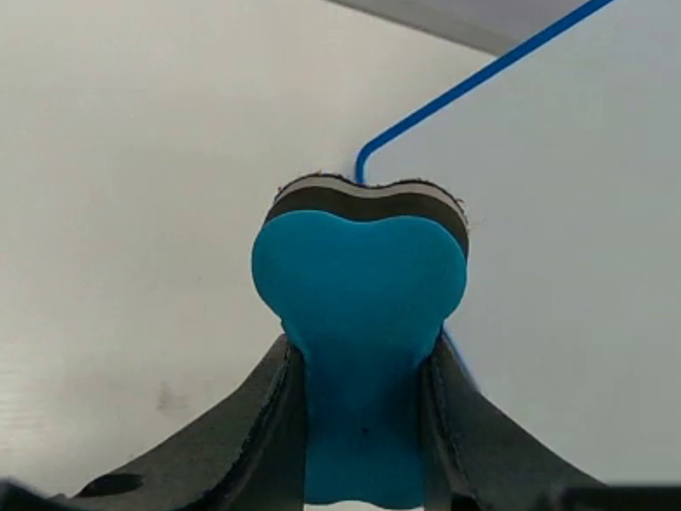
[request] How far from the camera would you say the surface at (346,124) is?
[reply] About 43.9cm.
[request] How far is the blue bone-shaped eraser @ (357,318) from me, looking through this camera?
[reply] About 12.6cm.
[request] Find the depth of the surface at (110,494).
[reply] About 7.3cm.
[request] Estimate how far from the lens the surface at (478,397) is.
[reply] About 10.9cm.
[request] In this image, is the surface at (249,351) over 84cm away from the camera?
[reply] No.
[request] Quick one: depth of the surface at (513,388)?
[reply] About 38.6cm.
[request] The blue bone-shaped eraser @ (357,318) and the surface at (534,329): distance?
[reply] About 27.9cm.
